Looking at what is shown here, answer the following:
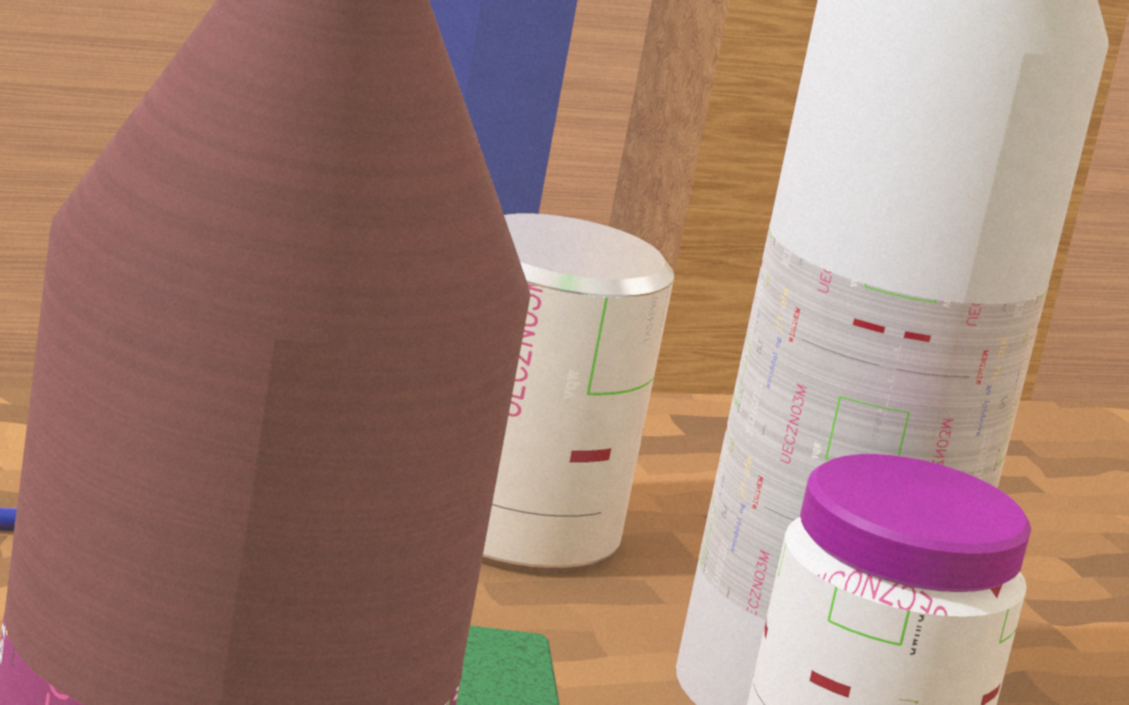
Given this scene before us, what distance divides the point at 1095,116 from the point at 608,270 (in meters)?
1.67

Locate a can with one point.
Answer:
[577, 393]

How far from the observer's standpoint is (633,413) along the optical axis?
0.94 meters

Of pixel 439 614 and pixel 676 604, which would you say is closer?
pixel 439 614

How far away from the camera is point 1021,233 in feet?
2.65

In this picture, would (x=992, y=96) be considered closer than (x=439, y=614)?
No

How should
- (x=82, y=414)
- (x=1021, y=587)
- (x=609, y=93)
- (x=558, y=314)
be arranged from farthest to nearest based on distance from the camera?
(x=609, y=93)
(x=558, y=314)
(x=1021, y=587)
(x=82, y=414)

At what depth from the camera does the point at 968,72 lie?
0.78m

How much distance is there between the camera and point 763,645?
2.605ft

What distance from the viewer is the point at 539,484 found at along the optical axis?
3.069 feet

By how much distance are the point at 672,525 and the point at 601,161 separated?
109.49 inches

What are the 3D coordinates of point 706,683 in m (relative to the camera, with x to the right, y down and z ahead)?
(0.045, 0.106, 0.873)

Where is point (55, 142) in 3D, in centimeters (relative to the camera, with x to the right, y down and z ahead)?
(-63.7, -26.3, 341.0)

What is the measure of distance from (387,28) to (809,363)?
377mm

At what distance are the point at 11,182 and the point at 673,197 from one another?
110.6cm

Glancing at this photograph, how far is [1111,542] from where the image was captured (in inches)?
42.34

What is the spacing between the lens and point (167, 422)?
465 mm

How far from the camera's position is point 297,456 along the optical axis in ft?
1.52
